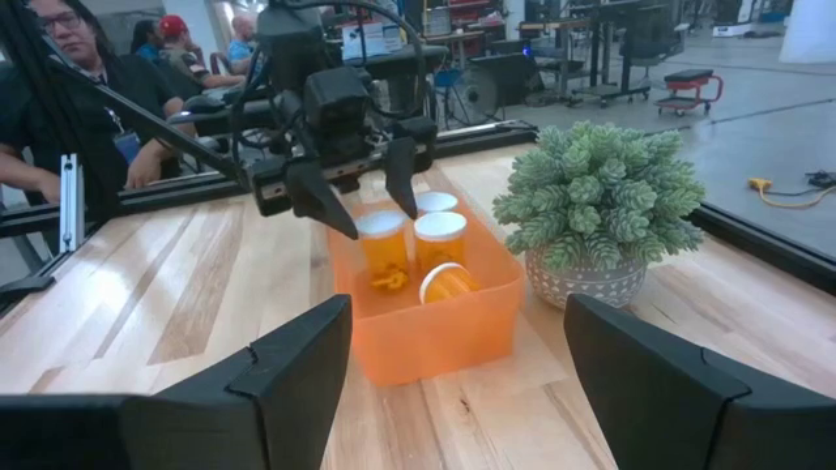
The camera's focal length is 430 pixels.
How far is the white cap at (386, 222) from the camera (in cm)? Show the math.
Physical size ≈ 4.3 cm
Endpoints: (358, 232), (404, 216)
Size in pixels = √((404 − 358)² + (232 − 216)²) = 49 px
Depth = focal length × physical size ÷ size in pixels = 430 × 4.3 ÷ 49 = 37.7 cm
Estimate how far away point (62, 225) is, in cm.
58.5
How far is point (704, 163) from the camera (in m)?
2.694
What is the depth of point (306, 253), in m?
0.492
